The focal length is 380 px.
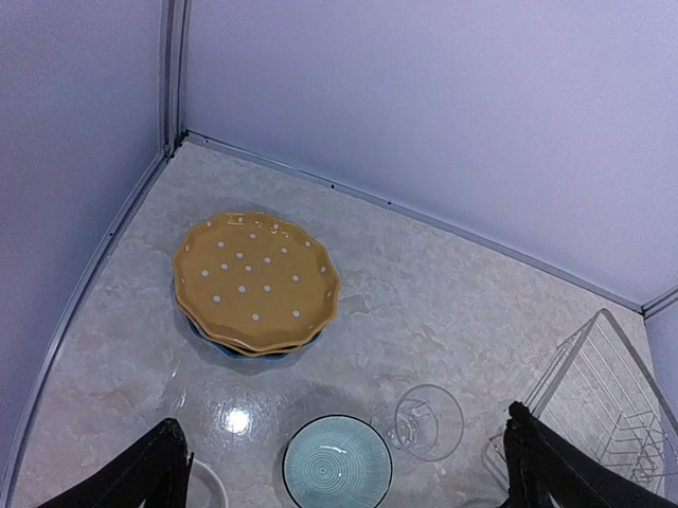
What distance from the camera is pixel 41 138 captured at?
0.256 m

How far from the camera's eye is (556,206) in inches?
23.08

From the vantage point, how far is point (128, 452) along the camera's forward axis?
7.2 centimetres

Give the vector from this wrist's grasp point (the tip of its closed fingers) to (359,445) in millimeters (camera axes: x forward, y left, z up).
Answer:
(264, -19, -149)

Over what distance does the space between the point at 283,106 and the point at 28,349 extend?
475mm

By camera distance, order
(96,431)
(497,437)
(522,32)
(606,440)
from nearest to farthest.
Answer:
(96,431) → (522,32) → (497,437) → (606,440)

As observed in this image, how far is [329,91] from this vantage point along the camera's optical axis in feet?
1.621

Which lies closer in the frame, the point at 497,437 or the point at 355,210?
the point at 497,437

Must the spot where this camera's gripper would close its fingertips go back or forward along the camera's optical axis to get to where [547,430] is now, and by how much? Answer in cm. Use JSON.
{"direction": "back", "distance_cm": 1.8}

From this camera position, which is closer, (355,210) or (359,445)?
(359,445)

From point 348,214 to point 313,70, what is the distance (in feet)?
0.742

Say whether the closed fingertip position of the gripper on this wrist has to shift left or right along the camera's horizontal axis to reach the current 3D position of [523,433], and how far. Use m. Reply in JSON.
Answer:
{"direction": "right", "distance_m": 0.047}

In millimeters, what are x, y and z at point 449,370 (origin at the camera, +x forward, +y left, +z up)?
(489, -152, -161)

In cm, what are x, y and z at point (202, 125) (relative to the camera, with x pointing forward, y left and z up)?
(57.4, 23.0, 21.7)

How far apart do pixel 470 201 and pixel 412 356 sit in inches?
11.62

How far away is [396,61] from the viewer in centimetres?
44.3

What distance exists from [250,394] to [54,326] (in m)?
0.264

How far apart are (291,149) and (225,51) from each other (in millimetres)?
196

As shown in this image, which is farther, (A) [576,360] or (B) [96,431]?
(A) [576,360]

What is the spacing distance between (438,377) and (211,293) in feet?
1.024

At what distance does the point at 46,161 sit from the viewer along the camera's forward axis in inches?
10.85

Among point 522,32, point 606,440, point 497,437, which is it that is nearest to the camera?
point 522,32

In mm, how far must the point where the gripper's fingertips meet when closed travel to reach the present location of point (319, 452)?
303

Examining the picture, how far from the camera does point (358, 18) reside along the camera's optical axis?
0.401m

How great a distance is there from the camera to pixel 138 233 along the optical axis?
451 millimetres

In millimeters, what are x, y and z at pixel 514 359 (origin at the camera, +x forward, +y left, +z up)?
(534, -276, -166)

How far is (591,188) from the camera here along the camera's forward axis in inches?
21.19
